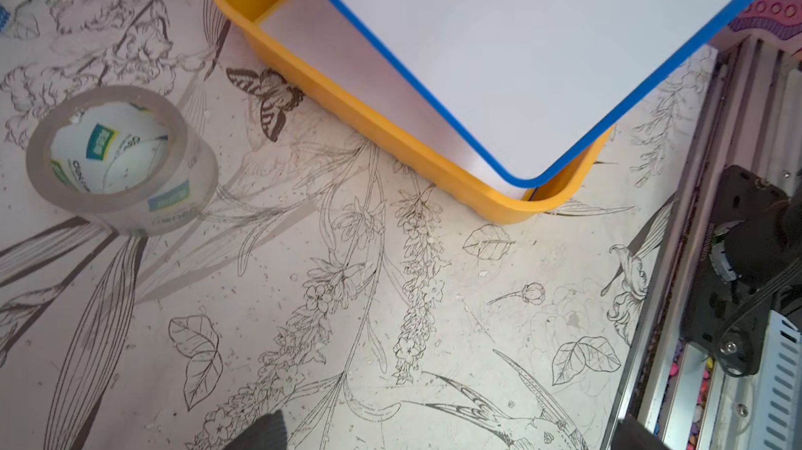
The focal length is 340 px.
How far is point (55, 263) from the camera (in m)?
0.268
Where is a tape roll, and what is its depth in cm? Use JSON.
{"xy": [123, 165], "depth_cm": 29.7}
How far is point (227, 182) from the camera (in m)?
0.306
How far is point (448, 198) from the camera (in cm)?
33.0
